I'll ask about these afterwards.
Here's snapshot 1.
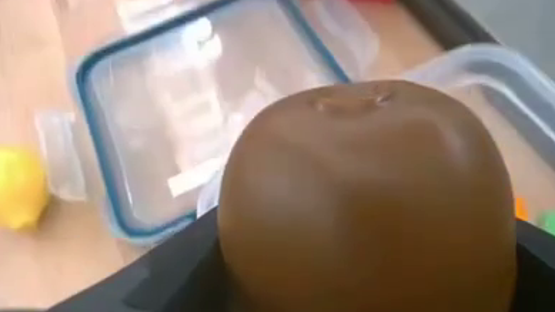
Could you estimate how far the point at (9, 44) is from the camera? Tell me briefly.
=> 38.7 centimetres, roughly.
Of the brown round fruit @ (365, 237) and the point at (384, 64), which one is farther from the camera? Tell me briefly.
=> The point at (384, 64) is more distant.
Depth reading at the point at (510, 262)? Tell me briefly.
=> The point at (510, 262) sits about 7.2 centimetres away.
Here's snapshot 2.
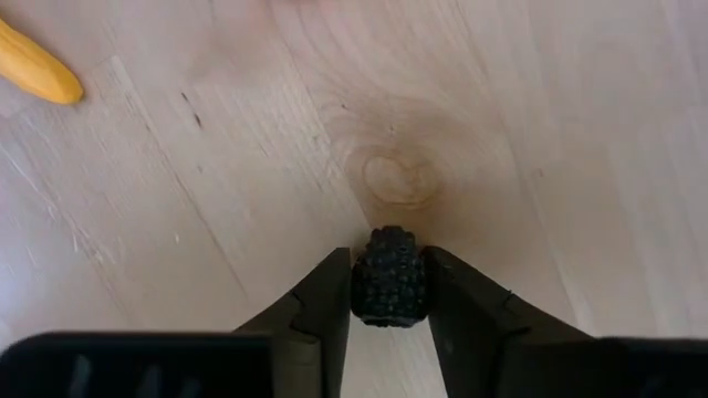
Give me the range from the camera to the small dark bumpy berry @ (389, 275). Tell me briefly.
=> 9.0 centimetres from the camera.
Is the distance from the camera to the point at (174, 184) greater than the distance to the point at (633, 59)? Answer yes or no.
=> yes
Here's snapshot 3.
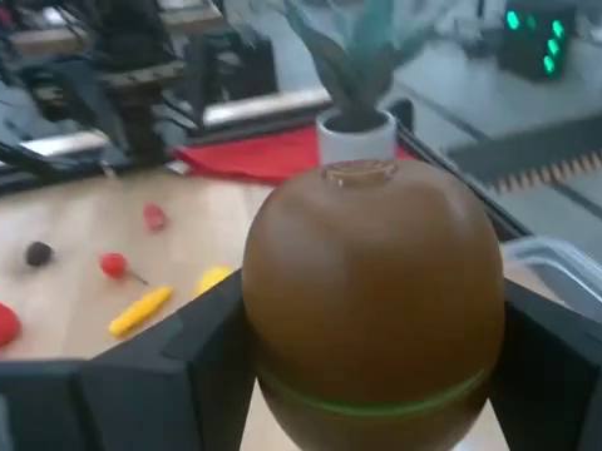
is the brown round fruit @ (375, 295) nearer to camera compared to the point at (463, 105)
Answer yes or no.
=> yes
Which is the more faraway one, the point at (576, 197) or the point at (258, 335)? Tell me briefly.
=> The point at (576, 197).
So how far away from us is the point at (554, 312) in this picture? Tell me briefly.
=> The point at (554, 312) sits about 7.4 centimetres away.
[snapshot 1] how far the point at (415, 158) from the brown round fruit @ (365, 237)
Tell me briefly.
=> It comes to 1.4 centimetres.
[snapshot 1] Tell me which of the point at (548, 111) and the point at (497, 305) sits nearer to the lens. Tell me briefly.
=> The nearer one is the point at (497, 305).
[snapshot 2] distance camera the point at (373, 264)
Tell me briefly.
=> It's about 9.1 centimetres away.
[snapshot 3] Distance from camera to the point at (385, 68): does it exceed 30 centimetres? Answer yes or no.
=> yes
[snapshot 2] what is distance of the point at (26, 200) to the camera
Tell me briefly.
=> Close to 10.9 centimetres.
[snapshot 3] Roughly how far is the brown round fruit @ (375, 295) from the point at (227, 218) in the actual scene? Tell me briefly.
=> Approximately 44.6 centimetres.
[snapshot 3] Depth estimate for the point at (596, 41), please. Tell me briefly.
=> About 266.9 centimetres from the camera.
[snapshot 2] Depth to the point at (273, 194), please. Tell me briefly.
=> 9.9 centimetres from the camera.
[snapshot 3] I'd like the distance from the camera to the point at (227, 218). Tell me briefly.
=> That's 50.1 centimetres.
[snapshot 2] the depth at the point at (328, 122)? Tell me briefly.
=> Looks like 9.3 centimetres.
